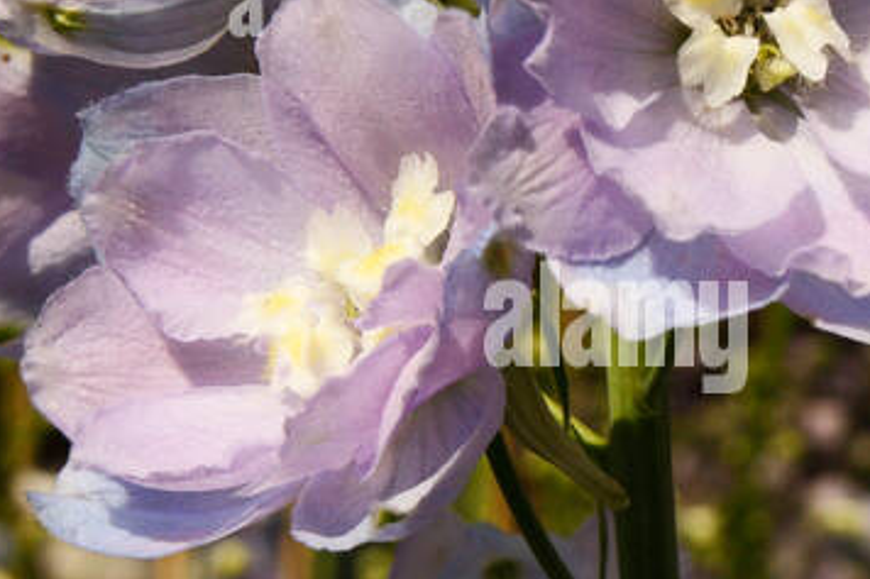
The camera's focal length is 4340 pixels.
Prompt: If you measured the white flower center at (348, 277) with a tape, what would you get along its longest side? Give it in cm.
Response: Around 2.2 centimeters

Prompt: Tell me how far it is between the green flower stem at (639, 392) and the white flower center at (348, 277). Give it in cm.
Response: Around 2.9 centimeters

